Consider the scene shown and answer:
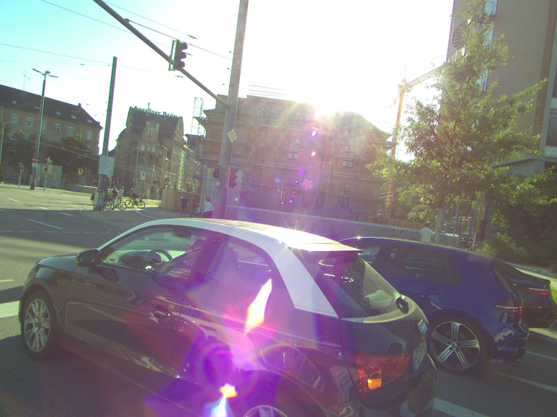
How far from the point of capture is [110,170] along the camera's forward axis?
24.6 m

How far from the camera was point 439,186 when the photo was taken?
353 inches

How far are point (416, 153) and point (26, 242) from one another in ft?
35.2

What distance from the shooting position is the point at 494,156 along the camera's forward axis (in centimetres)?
933

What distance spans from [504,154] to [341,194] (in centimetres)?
2869

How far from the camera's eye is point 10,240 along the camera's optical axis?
358 inches

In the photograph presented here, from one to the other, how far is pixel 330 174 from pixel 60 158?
6367 cm

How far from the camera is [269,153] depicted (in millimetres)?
37590

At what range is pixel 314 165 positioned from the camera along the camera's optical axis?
37287 mm

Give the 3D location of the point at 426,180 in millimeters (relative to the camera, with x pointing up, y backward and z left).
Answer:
(782, -9792, -4268)

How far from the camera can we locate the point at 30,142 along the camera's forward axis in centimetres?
7155

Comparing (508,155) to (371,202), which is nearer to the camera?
(508,155)

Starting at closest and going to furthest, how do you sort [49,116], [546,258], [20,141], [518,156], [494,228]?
[518,156]
[546,258]
[494,228]
[20,141]
[49,116]

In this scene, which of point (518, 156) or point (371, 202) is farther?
point (371, 202)

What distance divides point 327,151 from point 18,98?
75707 millimetres

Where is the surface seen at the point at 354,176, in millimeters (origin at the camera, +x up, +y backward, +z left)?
(3404, -37988, -8468)

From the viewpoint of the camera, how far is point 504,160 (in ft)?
29.7

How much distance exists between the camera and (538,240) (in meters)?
23.7

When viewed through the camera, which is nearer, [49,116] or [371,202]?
[371,202]

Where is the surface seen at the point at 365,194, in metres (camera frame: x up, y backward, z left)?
(1.48, -37.98, -9.74)

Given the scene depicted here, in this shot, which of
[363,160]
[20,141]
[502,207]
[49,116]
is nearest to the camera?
[502,207]

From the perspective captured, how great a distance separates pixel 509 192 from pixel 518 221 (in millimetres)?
19515

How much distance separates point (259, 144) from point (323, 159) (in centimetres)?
733
